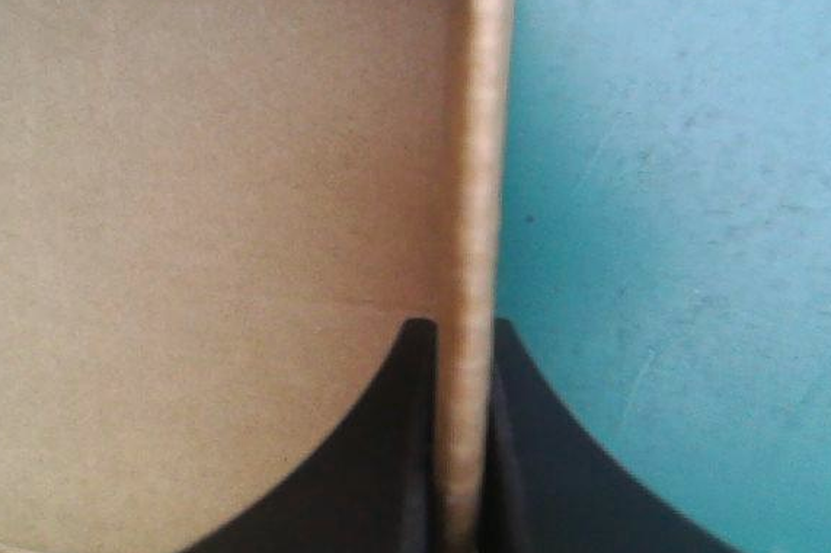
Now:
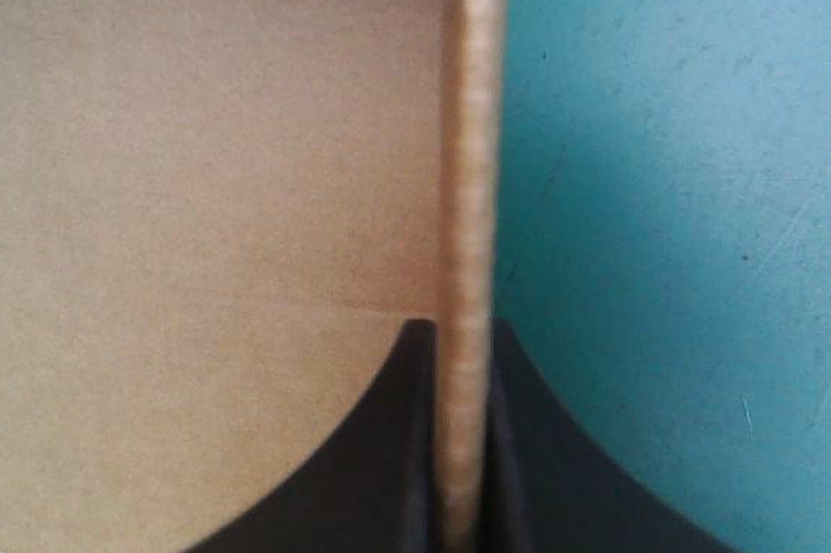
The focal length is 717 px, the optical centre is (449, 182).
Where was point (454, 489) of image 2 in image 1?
moved
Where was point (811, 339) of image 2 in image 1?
[608, 322]
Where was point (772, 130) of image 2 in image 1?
[546, 35]
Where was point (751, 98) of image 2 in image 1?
out of view
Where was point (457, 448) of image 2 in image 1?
moved
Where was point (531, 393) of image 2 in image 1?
on the gripper
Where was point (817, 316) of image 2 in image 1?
[614, 291]
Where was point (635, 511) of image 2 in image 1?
on the gripper
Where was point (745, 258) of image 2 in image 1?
[520, 222]
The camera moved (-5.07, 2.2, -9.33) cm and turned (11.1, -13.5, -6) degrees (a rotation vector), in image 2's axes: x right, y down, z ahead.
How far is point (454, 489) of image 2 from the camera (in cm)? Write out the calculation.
Same point in image 1: it moved, so can't triangulate
Estimated depth ~ 8.9 cm
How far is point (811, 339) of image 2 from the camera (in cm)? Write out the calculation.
Same point in image 1: (608, 322)
Lens distortion: small
With the camera's turn undone = (608, 322) rotated by (-11.1, 13.5, 6) degrees = (790, 522)
Parallax in y = 522 - 339 = 183 px
Pixels from centre = 522 - 182 = 340 px
Depth = (focal length * move down - pixels from centre * move ahead) / parallax = (717 * 2.2 - 340 * (-9.33)) / 183 = (1577.4 - (-3172.2)) / 183 = 4749.6 / 183 = 26.0 cm
